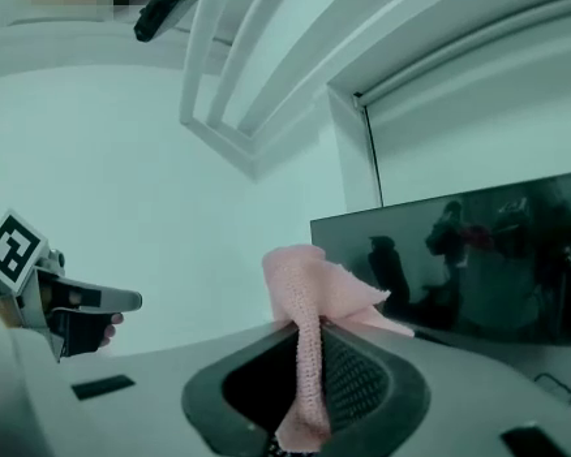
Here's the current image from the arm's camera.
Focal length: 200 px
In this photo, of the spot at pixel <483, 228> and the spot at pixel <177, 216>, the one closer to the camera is the spot at pixel <483, 228>.
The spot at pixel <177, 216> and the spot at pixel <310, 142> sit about 949 mm from each other.
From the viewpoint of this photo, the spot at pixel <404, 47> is 466 mm away.
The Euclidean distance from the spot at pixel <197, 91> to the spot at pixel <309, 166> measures 764 mm.
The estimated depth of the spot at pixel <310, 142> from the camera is 905 mm.
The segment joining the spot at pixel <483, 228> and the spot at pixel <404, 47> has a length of 689 mm.
